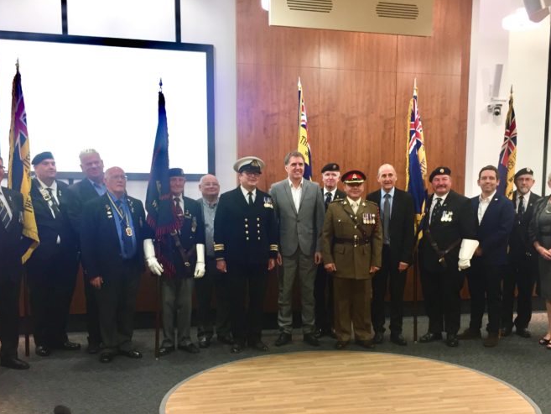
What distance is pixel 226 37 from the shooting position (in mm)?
5633

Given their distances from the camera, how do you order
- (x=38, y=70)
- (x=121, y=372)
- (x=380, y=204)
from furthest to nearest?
(x=38, y=70)
(x=380, y=204)
(x=121, y=372)

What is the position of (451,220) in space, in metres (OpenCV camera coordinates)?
(1.61, 0.12, 4.22)

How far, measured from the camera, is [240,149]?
18.7 feet

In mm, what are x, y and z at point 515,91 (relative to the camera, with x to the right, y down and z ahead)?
(3503, -1690, 6719)

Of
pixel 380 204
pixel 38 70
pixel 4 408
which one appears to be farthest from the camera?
pixel 38 70

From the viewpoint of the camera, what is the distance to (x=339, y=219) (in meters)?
4.14

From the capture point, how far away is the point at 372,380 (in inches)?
136

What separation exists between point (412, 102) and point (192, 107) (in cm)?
255

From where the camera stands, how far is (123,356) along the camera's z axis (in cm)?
408

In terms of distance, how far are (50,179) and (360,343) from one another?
3.14 m

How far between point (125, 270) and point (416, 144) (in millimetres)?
3172

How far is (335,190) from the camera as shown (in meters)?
4.67

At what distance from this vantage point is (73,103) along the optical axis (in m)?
5.43

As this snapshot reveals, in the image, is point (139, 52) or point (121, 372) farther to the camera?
point (139, 52)

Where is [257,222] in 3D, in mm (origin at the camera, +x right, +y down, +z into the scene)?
(-159, 132, 4109)

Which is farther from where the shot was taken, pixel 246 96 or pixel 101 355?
pixel 246 96

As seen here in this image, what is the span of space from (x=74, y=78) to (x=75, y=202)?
192 cm

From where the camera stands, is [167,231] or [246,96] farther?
[246,96]

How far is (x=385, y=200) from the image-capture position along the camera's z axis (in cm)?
437

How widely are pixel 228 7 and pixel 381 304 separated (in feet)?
12.6

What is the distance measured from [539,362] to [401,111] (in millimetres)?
3313

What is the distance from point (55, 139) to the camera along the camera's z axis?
542 cm
